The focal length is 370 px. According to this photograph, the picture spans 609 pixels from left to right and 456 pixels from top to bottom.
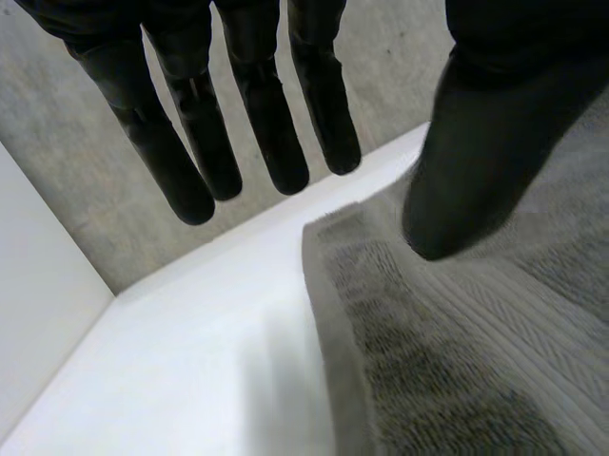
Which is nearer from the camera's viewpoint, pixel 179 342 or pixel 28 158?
pixel 179 342

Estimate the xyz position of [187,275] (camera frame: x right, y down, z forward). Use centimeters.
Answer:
(-17.7, 6.6, 56.1)

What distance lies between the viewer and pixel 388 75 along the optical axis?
2.314ft

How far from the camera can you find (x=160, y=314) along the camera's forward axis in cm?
45.8

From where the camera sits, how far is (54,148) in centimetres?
62.8

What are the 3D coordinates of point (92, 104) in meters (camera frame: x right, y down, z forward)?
(-0.358, -0.215, 0.624)

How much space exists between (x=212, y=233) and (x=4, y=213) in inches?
12.28

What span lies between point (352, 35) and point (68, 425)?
0.70m

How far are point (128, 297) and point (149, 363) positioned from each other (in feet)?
1.02

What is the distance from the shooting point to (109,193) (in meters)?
0.66

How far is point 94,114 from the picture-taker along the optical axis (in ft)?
2.06

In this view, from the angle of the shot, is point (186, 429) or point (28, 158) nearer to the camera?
point (186, 429)

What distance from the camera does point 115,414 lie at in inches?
11.21

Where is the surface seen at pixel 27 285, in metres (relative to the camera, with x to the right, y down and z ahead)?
(-0.370, 0.073, 0.492)

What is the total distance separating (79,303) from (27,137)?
296 millimetres

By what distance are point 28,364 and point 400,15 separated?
30.88 inches

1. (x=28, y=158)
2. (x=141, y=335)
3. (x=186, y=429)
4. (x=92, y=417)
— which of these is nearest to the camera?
(x=186, y=429)

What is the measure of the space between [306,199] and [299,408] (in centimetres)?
47.8

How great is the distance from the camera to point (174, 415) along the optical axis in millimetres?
245

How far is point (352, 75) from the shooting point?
0.69 meters

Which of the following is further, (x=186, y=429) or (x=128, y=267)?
(x=128, y=267)

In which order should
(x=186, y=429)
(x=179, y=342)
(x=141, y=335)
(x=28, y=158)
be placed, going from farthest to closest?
(x=28, y=158) → (x=141, y=335) → (x=179, y=342) → (x=186, y=429)

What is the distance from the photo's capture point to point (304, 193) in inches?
27.44
